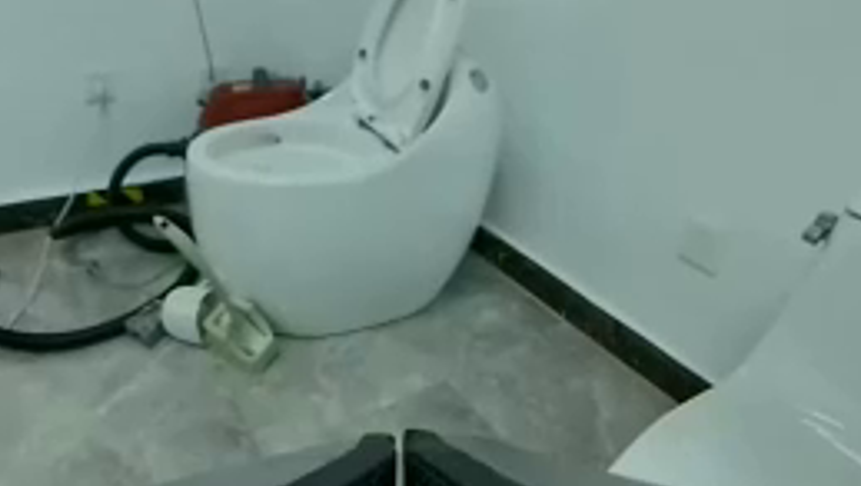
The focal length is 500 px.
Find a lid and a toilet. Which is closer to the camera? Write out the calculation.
Lid: at (400, 58), depth: about 107.7 cm
Toilet: at (334, 214), depth: about 90.9 cm
Comparison: 90.9 < 107.7
Closer: toilet
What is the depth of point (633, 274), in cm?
103.6
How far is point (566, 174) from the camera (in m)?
1.149
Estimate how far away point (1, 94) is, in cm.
118.1
